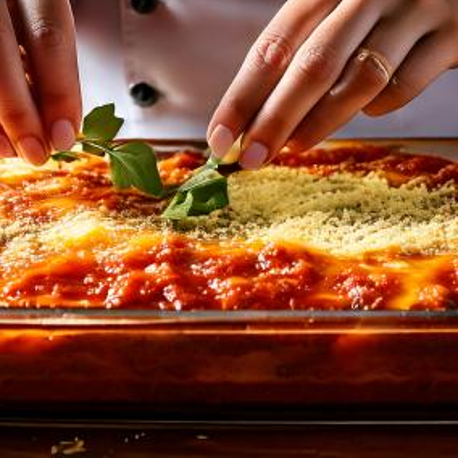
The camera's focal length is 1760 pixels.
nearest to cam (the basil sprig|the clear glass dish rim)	clear glass dish rim
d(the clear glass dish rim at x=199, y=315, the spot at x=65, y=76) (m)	0.132
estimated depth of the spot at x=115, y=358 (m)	0.594
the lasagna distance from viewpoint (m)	0.671
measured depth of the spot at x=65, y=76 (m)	0.669
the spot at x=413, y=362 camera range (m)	0.595
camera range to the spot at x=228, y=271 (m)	0.653
